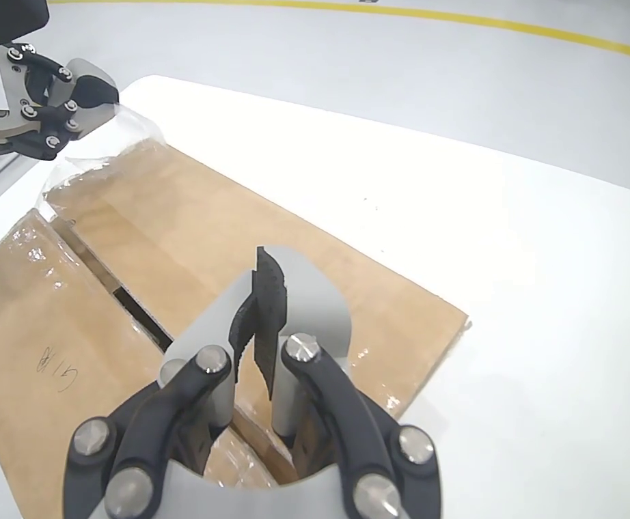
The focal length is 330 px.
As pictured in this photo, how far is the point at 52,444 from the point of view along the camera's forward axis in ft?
0.500

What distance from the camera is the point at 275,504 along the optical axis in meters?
0.055

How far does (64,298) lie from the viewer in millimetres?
196

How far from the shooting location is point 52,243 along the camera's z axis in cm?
21.8

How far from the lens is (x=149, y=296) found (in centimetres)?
19.5

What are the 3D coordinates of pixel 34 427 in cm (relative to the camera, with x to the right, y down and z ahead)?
(-16.3, 9.8, 15.8)

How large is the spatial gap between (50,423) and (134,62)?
255.3 cm

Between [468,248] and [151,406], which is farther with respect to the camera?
[468,248]

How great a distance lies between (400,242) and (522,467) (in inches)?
9.65

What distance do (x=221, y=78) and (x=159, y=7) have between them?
141.8 centimetres

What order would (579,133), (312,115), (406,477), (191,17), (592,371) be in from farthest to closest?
(191,17), (579,133), (312,115), (592,371), (406,477)

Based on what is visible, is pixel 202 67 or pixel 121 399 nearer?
pixel 121 399

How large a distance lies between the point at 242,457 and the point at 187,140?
1.785 feet

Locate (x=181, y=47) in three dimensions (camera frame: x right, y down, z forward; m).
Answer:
(-0.873, -1.393, 2.043)

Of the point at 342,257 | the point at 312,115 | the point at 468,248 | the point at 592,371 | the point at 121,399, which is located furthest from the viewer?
the point at 312,115

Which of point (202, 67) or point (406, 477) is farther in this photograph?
point (202, 67)

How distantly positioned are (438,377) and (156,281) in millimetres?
272

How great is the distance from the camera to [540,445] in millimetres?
289

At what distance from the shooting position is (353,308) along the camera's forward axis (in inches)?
7.32

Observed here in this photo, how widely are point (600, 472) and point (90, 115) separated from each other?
513 millimetres

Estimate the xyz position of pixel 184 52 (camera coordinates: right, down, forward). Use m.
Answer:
(-0.833, -1.320, 1.993)

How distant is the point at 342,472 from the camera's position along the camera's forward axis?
0.200ft

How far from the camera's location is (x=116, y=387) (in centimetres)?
16.4
